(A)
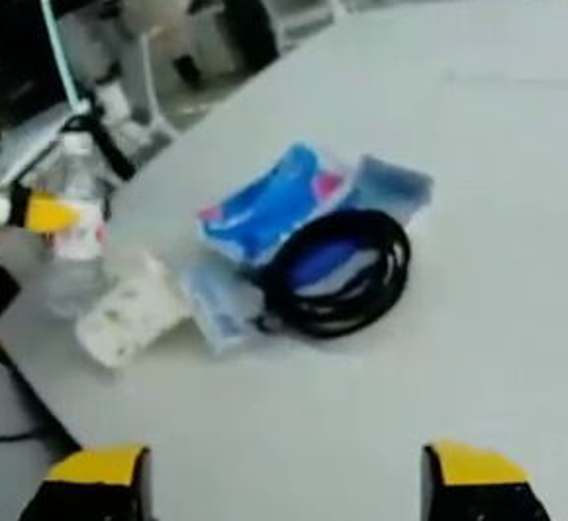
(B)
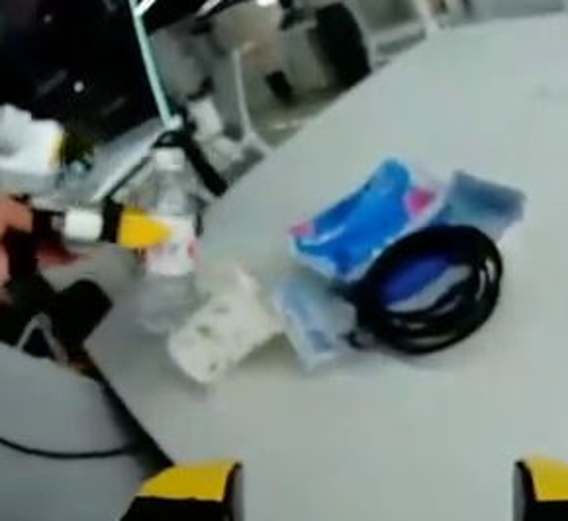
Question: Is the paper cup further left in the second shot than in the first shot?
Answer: no

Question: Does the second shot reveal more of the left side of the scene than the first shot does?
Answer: yes

